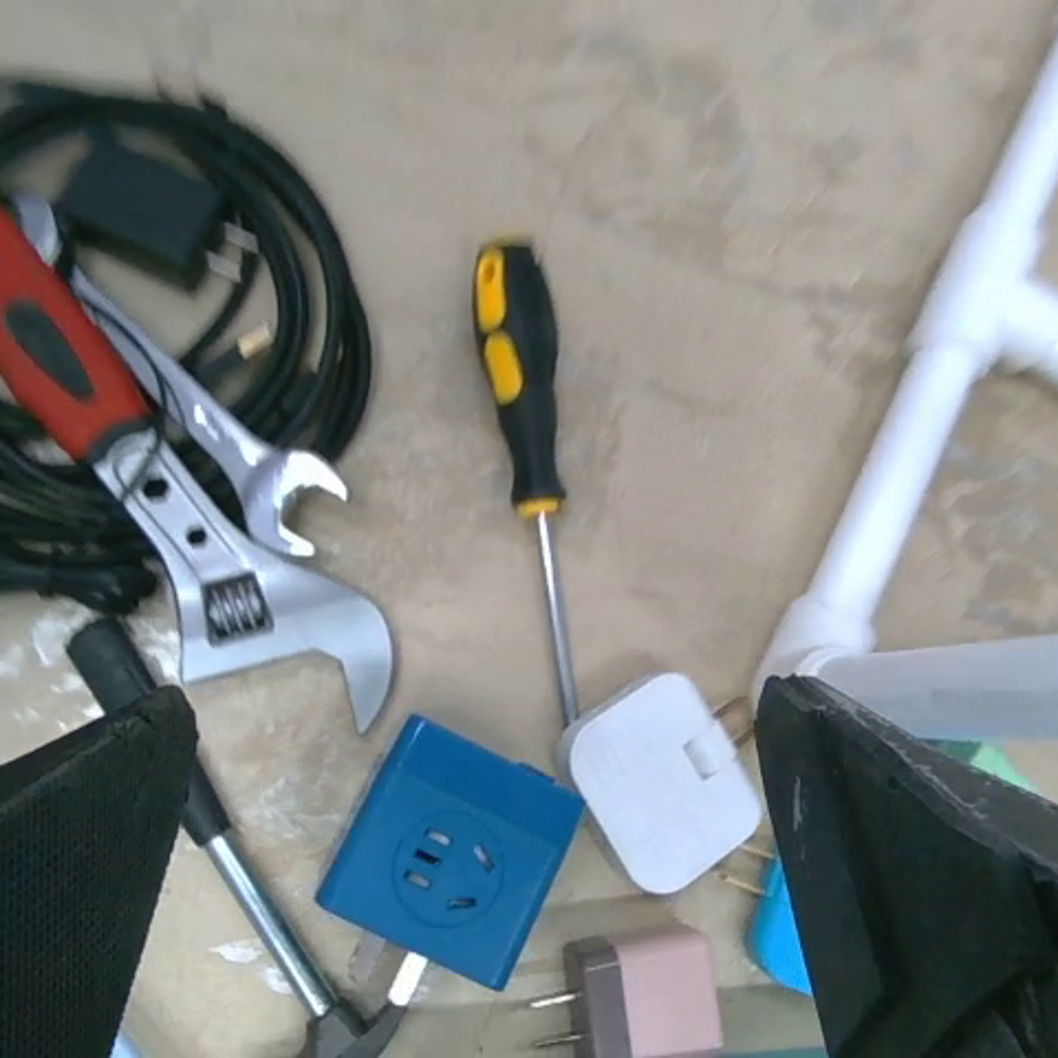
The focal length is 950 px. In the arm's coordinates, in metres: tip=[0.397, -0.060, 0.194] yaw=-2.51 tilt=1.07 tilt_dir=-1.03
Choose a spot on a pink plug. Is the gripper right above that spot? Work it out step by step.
Pink plug: at (646, 992)
Spot straight below the gripper: (434, 718)
Gap right in the picture ≈ 0.072 m
Gap up in the picture ≈ -0.085 m
Picture right, in the arm's axes = (cos(yaw), sin(yaw)) = (cos(-2.51), sin(-2.51)) = (-0.807, -0.590)
Picture up, in the arm's axes = (-sin(yaw), cos(yaw)) = (0.590, -0.807)
Move = gap right · picture right + gap up · picture up = 0.072 · (-0.807, -0.590) + (-0.085) · (0.590, -0.807) = (-0.108, 0.026) m
New position = tip + move = (0.397, -0.060) + (-0.108, 0.026) = (0.289, -0.034) m
Length of the move = √((-0.108)² + 0.026²) = 0.111 m
Lined up (within 0.02 m)? 0.111 ≥ 0.02, so no
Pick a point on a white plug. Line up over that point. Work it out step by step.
White plug: at (666, 776)
Spot straight below the gripper: (434, 718)
Gap right in the picture ≈ 0.082 m
Gap up in the picture ≈ -0.018 m
Picture right, in the arm's axes = (cos(yaw), sin(yaw)) = (cos(-2.51), sin(-2.51)) = (-0.807, -0.590)
Picture up, in the arm's axes = (-sin(yaw), cos(yaw)) = (0.590, -0.807)
Move = gap right · picture right + gap up · picture up = 0.082 · (-0.807, -0.590) + (-0.018) · (0.590, -0.807) = (-0.077, -0.034) m
New position = tip + move = (0.397, -0.060) + (-0.077, -0.034) = (0.320, -0.094) m
Length of the move = √((-0.077)² + (-0.034)²) = 0.084 m
Lined up already (within 0.02 m)? 0.084 ≥ 0.02, so no
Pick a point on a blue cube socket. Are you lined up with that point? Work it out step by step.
Blue cube socket: at (450, 851)
Spot straight below the gripper: (434, 718)
Gap right in the picture ≈ 0.006 m
Gap up in the picture ≈ -0.037 m
Picture right, in the arm's axes = (cos(yaw), sin(yaw)) = (cos(-2.51), sin(-2.51)) = (-0.807, -0.590)
Picture up, in the arm's axes = (-sin(yaw), cos(yaw)) = (0.590, -0.807)
Move = gap right · picture right + gap up · picture up = 0.006 · (-0.807, -0.590) + (-0.037) · (0.590, -0.807) = (-0.027, 0.026) m
New position = tip + move = (0.397, -0.060) + (-0.027, 0.026) = (0.370, -0.034) m
Length of the move = √((-0.027)² + 0.026²) = 0.037 m
Lined up (within 0.02 m)? 0.037 ≥ 0.02, so no
